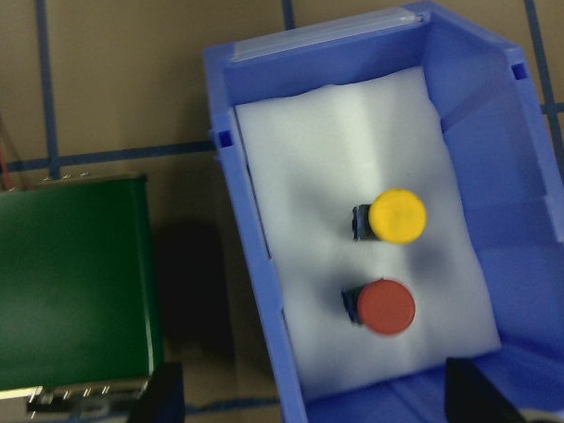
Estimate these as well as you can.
distance from camera to the surface at column 106, row 228 = 335 millimetres
distance from camera to the surface at column 25, row 288 = 325 millimetres
closer to viewer the surface at column 244, row 389 vs the surface at column 455, row 392 = The surface at column 455, row 392
estimated depth of the surface at column 254, row 374 = 411 millimetres
the surface at column 100, row 32 z-depth = 427 millimetres
lens-to-surface at column 330, row 88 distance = 405 millimetres
